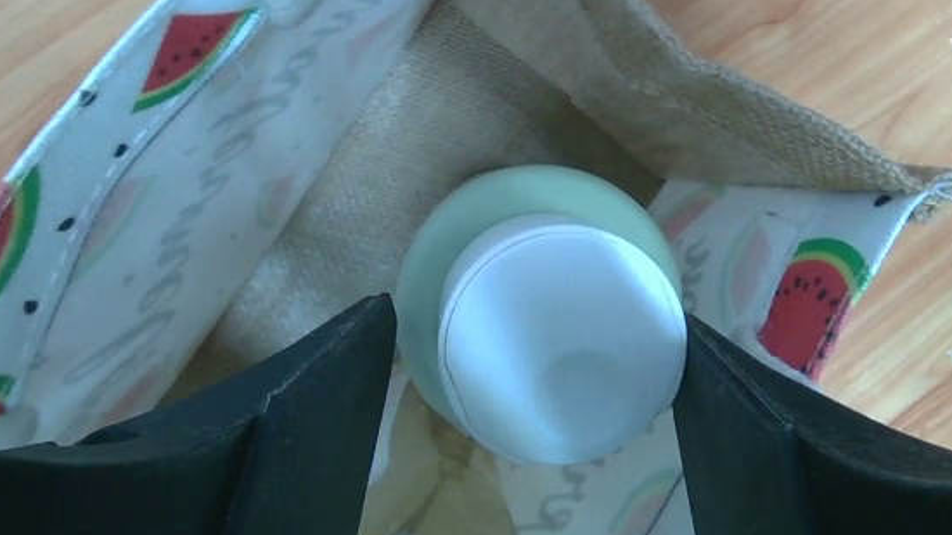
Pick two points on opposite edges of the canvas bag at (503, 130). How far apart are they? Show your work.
Actual span ≈ 14.6 cm
Edges: (43, 132), (842, 129)
Span in pixels = √((842 - 43)² + (132 - 129)²) = 799 px
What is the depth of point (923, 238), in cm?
30.0
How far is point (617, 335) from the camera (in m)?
0.124
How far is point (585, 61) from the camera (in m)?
0.171
